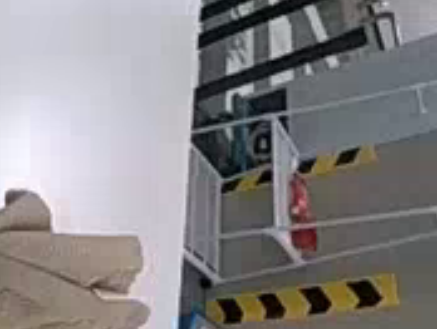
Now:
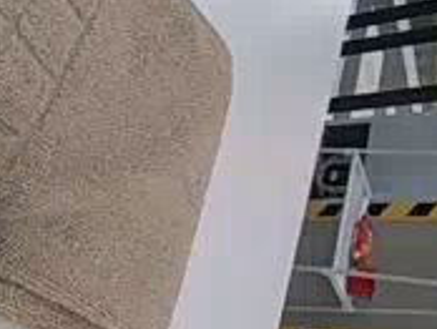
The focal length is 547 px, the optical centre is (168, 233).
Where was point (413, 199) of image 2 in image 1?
[336, 149]
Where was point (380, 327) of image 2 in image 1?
[332, 273]
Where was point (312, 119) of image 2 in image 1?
[178, 75]
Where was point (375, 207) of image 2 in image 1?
[305, 164]
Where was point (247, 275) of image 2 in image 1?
[137, 208]
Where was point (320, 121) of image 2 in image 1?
[187, 76]
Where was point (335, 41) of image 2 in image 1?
[189, 6]
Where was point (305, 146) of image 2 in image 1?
[175, 98]
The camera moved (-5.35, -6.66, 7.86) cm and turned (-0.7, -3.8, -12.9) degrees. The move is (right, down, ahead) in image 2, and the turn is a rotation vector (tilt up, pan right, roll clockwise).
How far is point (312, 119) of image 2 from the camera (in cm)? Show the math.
In image 1: (178, 75)
Lens distortion: small
With the camera's turn undone = (178, 75) rotated by (0.7, 3.8, 12.9) degrees = (250, 77)
Disparity in x = 250 - 312 = -62 px
Pixels from centre = 250 - 168 = 82 px
Depth = (focal length · move right - pixels from centre · move ahead) / disparity = (547 · (-5.35) - 82 · 7.86) / (-62) = (-2926.45 - 644.52) / (-62) = -3570.97 / (-62) = 57.6 cm
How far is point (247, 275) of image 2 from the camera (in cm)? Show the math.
In image 1: (137, 208)
Lens distortion: small
With the camera's turn undone = (137, 208) rotated by (0.7, 3.8, 12.9) degrees = (180, 199)
Disparity in y = 199 - 275 = -76 px
Pixels from centre = 199 - 233 = -34 px
Depth = (focal length · move down - pixels from centre · move ahead) / disparity = (547 · (-6.66) - (-34) · 7.86) / (-76) = (-3643.02 - (-267.24)) / (-76) = -3375.78 / (-76) = 44.4 cm
